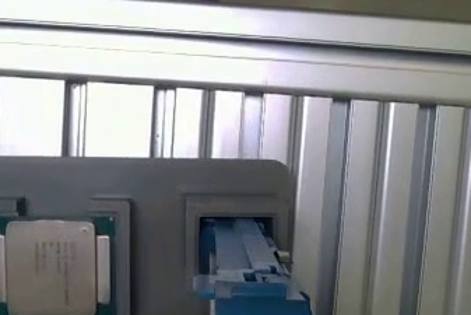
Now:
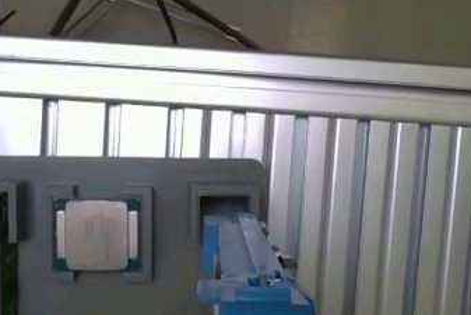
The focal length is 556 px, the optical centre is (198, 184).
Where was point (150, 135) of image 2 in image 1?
[129, 126]
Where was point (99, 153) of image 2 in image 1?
[57, 152]
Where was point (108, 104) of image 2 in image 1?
[68, 82]
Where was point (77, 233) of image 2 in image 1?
[24, 266]
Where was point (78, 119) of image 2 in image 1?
[28, 104]
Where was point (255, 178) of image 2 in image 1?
[276, 189]
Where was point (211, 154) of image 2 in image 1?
[215, 154]
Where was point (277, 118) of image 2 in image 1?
[307, 102]
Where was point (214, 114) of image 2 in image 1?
[218, 96]
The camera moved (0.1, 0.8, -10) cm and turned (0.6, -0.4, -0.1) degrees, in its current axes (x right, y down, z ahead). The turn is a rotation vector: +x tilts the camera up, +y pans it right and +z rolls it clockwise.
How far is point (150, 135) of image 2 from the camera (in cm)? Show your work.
Match in image 1: (129, 126)
Lens distortion: small
Without the rotation = (129, 126) rotated by (-0.6, 0.4, 0.1) degrees = (133, 132)
Parallax in x = 133 - 150 = -17 px
Pixels from centre = 133 - 198 = -65 px
Depth = (focal length · move right - pixels from centre · move ahead) / parallax = (556 · 0.1 - (-65) · (-10)) / (-17) = (55.6 - 650) / (-17) = -594.4 / (-17) = 35.0 cm
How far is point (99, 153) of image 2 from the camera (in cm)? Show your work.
Match in image 1: (57, 152)
Lens distortion: small
Without the rotation = (57, 152) rotated by (-0.6, 0.4, 0.1) degrees = (61, 158)
Parallax in x = 61 - 99 = -38 px
Pixels from centre = 61 - 198 = -137 px
Depth = (focal length · move right - pixels from centre · move ahead) / parallax = (556 · 0.1 - (-137) · (-10)) / (-38) = (55.6 - 1370) / (-38) = -1314.4 / (-38) = 34.6 cm
